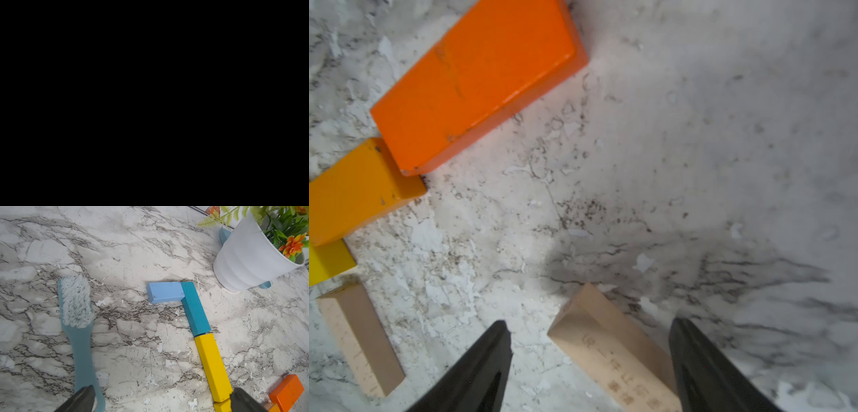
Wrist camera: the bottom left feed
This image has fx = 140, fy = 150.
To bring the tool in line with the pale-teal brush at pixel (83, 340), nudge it left.
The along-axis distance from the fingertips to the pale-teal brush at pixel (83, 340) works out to 3 in.
